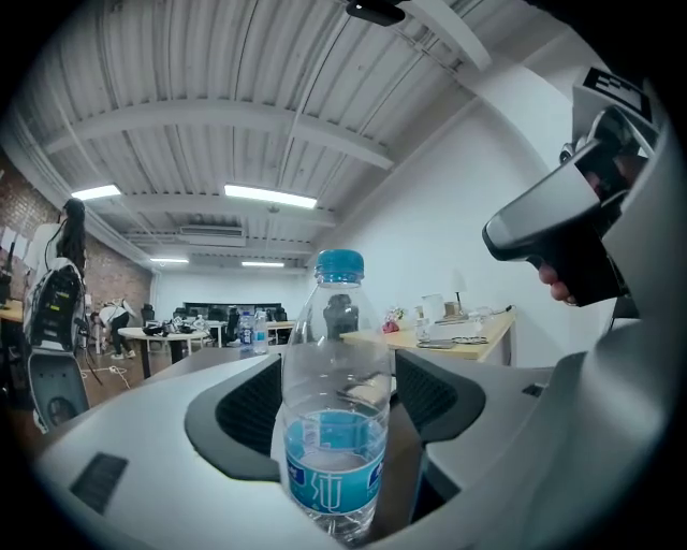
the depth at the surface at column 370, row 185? The depth is 2.453 metres.
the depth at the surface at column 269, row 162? The depth is 2.014 metres.
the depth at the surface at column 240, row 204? The depth is 2.567 metres.
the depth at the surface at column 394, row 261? The depth is 2.166 metres.
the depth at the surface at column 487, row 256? The depth is 1.133 metres.
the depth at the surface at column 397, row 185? The depth is 2.096 metres.
